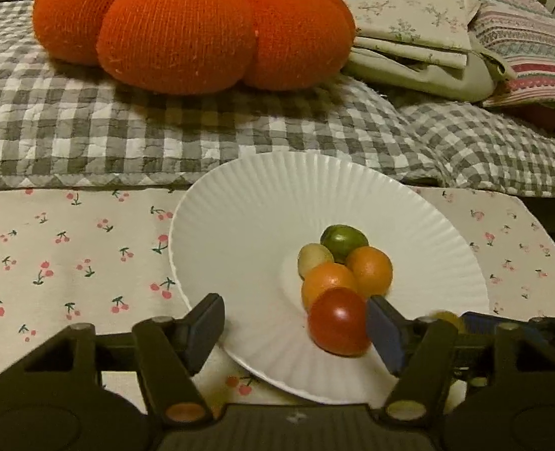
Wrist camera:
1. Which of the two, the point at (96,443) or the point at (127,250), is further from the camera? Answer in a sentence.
Between the point at (127,250) and the point at (96,443), the one that lies farther from the camera is the point at (127,250).
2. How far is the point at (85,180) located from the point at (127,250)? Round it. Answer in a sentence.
The real-world distance between the point at (85,180) and the point at (127,250) is approximately 7 cm.
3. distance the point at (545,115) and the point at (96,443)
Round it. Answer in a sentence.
Taking depth into account, the point at (545,115) and the point at (96,443) are 76 cm apart.
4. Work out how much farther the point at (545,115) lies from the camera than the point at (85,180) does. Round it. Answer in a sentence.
In this image, the point at (545,115) is behind the point at (85,180) by roughly 28 cm.
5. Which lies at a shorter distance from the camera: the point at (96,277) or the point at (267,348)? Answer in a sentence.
Comparing the point at (96,277) with the point at (267,348), the nearer to the camera is the point at (267,348).
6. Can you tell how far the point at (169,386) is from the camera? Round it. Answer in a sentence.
The distance from the camera to the point at (169,386) comes out to 7 cm.
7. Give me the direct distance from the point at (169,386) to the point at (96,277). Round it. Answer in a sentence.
From the point at (169,386) to the point at (96,277) it is 17 cm.
